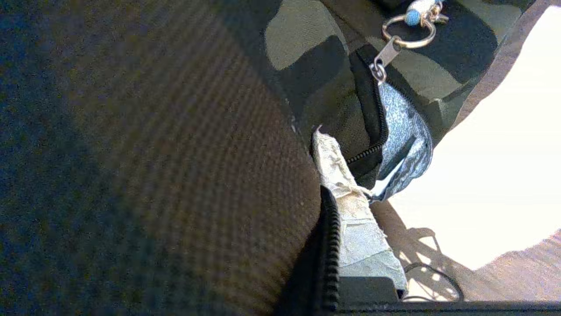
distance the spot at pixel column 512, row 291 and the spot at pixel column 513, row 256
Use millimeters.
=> Around 100 millimeters, point to point.
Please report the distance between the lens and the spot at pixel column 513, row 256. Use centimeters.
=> 46.3 centimeters.
